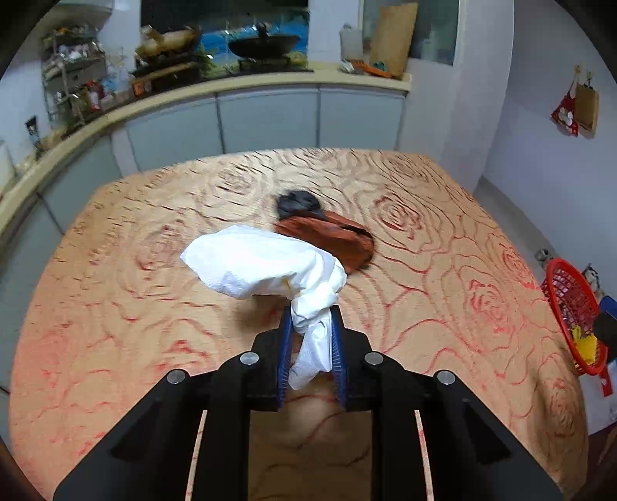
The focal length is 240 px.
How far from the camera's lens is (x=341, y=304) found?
0.17 metres

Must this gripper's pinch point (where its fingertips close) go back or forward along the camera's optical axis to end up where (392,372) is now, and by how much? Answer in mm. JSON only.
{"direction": "back", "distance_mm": 61}

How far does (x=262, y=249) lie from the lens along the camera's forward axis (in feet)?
0.34

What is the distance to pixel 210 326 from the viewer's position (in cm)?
15.9

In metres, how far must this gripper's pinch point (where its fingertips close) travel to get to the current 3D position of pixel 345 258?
0.07

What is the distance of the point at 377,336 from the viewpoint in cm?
15.7

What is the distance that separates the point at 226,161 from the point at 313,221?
246 millimetres

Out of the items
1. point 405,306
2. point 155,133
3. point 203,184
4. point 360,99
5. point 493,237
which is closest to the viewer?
point 405,306

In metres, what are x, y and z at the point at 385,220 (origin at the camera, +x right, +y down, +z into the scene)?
(0.083, -0.039, 0.245)

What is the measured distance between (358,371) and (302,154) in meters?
0.34

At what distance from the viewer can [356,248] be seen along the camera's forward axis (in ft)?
0.57

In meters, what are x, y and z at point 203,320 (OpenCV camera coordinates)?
(-0.078, 0.048, 0.161)

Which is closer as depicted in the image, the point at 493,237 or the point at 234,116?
the point at 493,237

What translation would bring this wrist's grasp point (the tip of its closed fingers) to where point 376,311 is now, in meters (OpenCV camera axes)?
(0.052, 0.007, 0.041)

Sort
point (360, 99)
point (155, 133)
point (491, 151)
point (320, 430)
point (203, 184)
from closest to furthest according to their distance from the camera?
point (320, 430)
point (203, 184)
point (155, 133)
point (360, 99)
point (491, 151)

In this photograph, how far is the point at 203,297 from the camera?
17.6cm

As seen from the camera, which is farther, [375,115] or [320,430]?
[375,115]

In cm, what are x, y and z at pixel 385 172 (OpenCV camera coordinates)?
(11.4, -12.4, 32.3)

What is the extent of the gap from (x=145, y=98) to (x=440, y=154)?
1105 mm

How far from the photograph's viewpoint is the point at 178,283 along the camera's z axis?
18.3 centimetres

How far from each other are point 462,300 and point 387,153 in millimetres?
291

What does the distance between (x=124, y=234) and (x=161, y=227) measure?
58 millimetres

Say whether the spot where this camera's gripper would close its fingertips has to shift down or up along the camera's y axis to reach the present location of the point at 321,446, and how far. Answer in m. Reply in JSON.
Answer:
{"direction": "down", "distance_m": 0.077}

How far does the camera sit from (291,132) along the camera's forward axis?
0.81 meters

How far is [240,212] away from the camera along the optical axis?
24.9 centimetres

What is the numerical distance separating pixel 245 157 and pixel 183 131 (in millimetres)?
566

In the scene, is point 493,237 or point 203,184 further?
point 203,184
